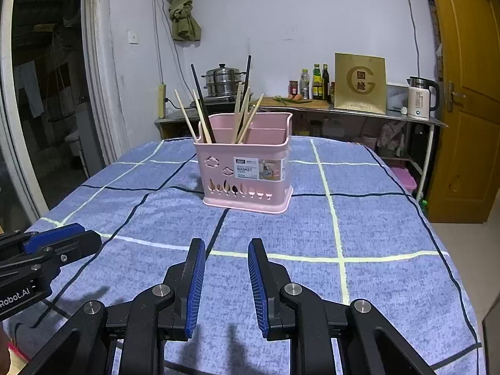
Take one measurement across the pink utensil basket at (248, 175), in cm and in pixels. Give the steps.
True size ≈ 14.1 cm
Edge pixels: (198, 163), (287, 163)
Size in pixels = 287 − 198 = 89 px
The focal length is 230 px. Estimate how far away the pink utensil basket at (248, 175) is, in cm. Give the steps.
Depth = focal length × true size ÷ size in pixels = 230 × 14.1 ÷ 89 = 36.4 cm
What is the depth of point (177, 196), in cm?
42.9
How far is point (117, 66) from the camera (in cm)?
108.7
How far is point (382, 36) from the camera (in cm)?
104.9
